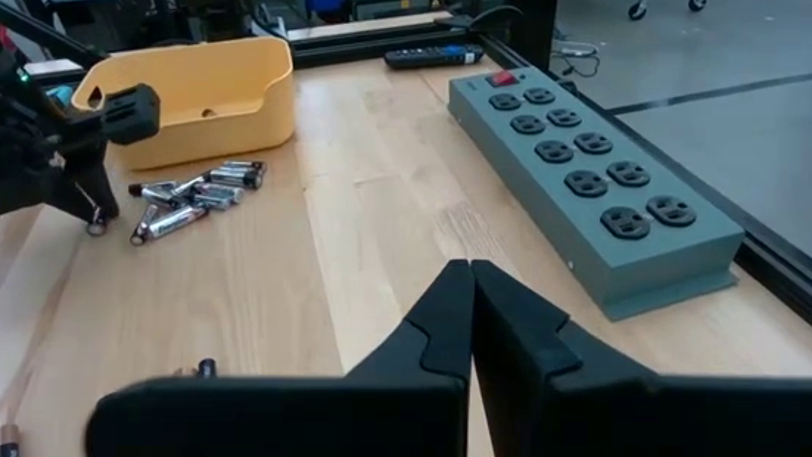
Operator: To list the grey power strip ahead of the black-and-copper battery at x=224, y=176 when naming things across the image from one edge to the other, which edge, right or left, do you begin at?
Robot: right
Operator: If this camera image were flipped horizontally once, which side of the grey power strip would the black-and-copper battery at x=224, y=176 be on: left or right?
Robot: right
